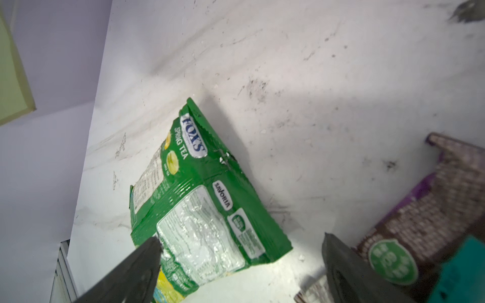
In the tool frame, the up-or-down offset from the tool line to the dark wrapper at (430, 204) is 31 millimeters up.
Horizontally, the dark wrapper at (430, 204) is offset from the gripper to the right.
